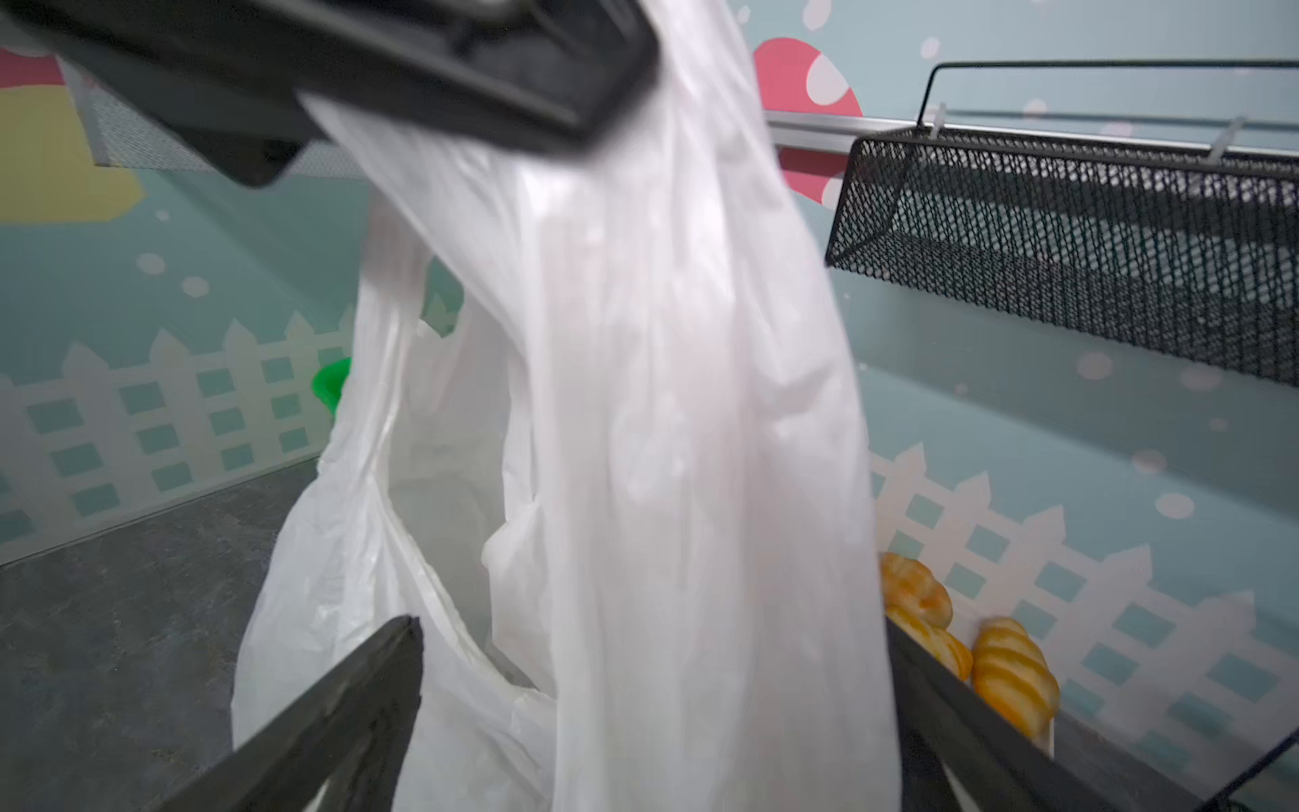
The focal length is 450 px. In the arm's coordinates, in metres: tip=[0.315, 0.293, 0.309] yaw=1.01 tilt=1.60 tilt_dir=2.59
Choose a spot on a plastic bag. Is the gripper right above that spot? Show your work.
Plastic bag: at (611, 268)
Going straight down, the gripper lands at: (633, 648)
Offset right in the picture ≈ -0.012 m
Offset up in the picture ≈ -0.012 m (measured in the arm's xy plane; from this camera angle, the point appears above the landing spot)
Picture right, in the arm's axes = (cos(yaw), sin(yaw)) = (cos(1.01), sin(1.01)) = (0.532, 0.847)
Picture up, in the arm's axes = (-sin(yaw), cos(yaw)) = (-0.847, 0.532)
Move = offset right × picture right + offset up × picture up = -0.012 × (0.532, 0.847) + (-0.012) × (-0.847, 0.532) = (0.004, -0.017) m
Target = tip + move = (0.315, 0.293) + (0.004, -0.017) = (0.319, 0.276) m
Distance to move = √(0.004² + (-0.017)²) = 0.017 m
Lined up (within 0.02 m)? 0.017 < 0.02, so yes
